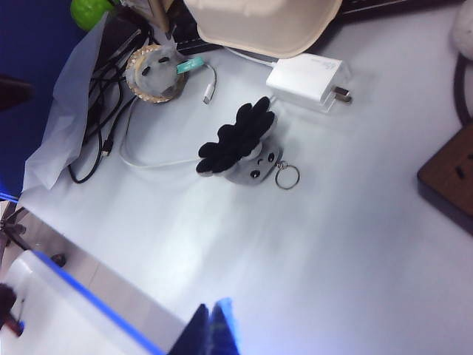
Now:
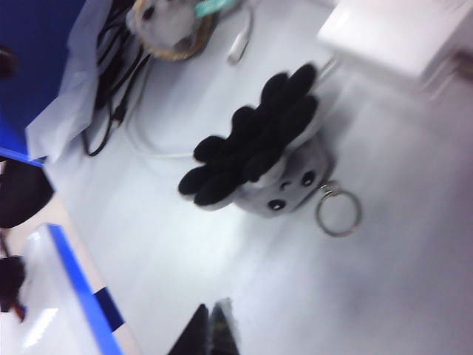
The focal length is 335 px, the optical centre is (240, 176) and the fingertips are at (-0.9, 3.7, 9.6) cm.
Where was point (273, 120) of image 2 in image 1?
[249, 126]
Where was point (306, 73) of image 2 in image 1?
[264, 101]
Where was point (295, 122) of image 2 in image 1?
[264, 124]
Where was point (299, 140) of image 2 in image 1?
[266, 135]
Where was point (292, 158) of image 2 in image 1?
[263, 144]
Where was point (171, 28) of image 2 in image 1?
[161, 80]
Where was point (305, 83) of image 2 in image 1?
[264, 106]
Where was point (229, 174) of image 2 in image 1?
[230, 155]
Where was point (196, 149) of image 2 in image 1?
[200, 150]
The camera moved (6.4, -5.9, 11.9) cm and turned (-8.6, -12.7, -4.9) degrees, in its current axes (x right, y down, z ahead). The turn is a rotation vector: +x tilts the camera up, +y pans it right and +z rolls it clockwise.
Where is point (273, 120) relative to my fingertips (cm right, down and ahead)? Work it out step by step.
In image 1: (249, 126)
Lens distortion: small
Corrected for the turn = (249, 126) rotated by (8.6, 12.7, 4.9) degrees = (334, 75)
Parallax in x = 334 - 273 = 61 px
Pixels from centre = 334 - 240 = 94 px
Depth = (focal length * move right - pixels from centre * move ahead) / parallax = (335 * 6.4 - 94 * 11.9) / 61 = (2144 - 1118.6) / 61 = 1025.4 / 61 = 16.8 cm
Right of the camera = (x - centre x) * depth / focal length = (273 - 240) * 16.8 / 335 = 1.7 cm
Down from the camera = (y - centre y) * depth / focal length = (120 - 176) * 16.8 / 335 = -2.8 cm
From the fingertips = (right, down, depth) - fingertips = (1.7, -2.8, 16.8) - (-0.9, 3.7, 9.6) = (2.6, -6.5, 7.2) cm
Between the fingers? no
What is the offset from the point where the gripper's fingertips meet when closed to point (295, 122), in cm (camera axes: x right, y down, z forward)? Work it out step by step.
In image 1: (264, 124)
Lens distortion: small
Corrected for the turn = (264, 124) rotated by (8.6, 12.7, 4.9) degrees = (351, 73)
Parallax in x = 351 - 295 = 56 px
Pixels from centre = 351 - 240 = 111 px
Depth = (focal length * move right - pixels from centre * move ahead) / parallax = (335 * 6.4 - 111 * 11.9) / 56 = (2144 - 1320.9) / 56 = 823.1 / 56 = 14.7 cm
Right of the camera = (x - centre x) * depth / focal length = (295 - 240) * 14.7 / 335 = 2.4 cm
Down from the camera = (y - centre y) * depth / focal length = (122 - 176) * 14.7 / 335 = -2.4 cm
From the fingertips = (right, down, depth) - fingertips = (2.4, -2.4, 14.7) - (-0.9, 3.7, 9.6) = (3.3, -6.1, 5.1) cm
Between the fingers? no
